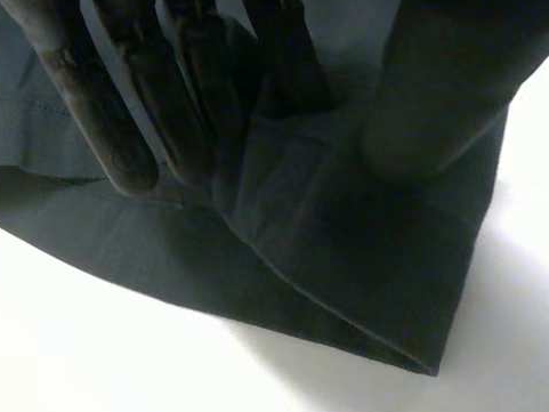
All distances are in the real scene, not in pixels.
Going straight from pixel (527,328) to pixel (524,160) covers 104 millimeters.
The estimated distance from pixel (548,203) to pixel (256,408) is 197 millimeters.
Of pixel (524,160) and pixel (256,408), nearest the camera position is pixel (256,408).
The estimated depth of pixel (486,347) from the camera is 227 millimeters.
